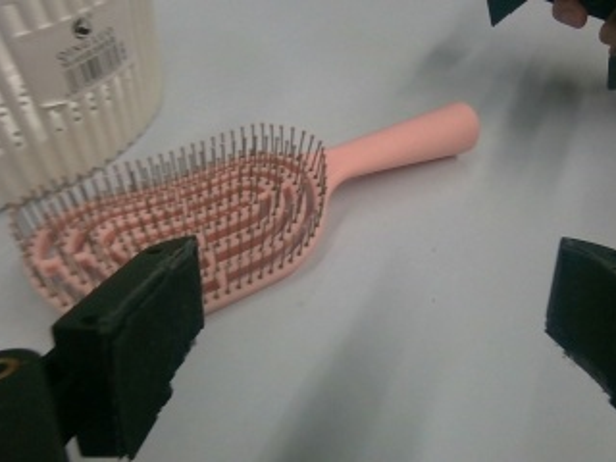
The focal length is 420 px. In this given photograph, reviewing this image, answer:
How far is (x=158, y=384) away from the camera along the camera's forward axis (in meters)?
0.077

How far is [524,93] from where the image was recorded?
307mm

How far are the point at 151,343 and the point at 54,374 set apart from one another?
0.014 metres

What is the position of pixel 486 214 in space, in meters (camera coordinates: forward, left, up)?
(0.223, -0.098, 0.009)

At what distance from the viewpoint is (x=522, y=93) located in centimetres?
30.7

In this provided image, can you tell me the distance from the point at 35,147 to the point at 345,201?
0.137 m

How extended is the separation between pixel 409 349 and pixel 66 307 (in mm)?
128

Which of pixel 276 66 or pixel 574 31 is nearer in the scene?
pixel 276 66

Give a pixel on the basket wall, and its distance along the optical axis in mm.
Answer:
[25, 87], 158 mm

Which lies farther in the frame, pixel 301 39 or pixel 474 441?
pixel 301 39

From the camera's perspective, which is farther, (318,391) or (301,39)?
(301,39)

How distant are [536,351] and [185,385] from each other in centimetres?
14.5

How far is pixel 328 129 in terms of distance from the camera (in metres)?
0.254

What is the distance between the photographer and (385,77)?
0.978 ft

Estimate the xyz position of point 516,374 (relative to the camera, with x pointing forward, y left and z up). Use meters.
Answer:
(0.167, -0.087, -0.060)

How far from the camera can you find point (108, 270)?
0.531 feet

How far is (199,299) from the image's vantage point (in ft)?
0.306

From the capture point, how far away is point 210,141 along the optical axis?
0.773 ft
